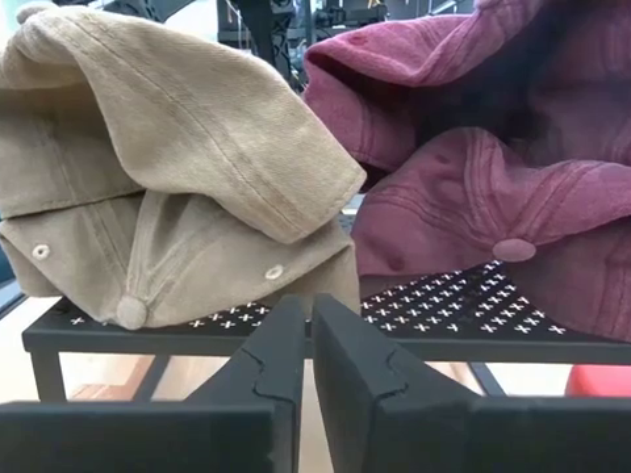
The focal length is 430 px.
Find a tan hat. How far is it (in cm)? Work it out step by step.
Position in the image: (176, 179)
Edges: (165, 26), (165, 323)
Apparent size = 323 − 26 = 297 px
Physical size ≈ 14.2 cm
Depth = focal length × physical size / apparent size = 430 × 14.2 / 297 = 20.6 cm
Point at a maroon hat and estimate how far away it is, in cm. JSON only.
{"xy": [510, 109], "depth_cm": 26.1}
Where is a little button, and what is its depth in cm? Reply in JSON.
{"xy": [513, 250], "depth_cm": 23.0}
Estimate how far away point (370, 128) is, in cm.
27.0
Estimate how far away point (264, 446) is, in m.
0.035
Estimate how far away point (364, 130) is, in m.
0.268
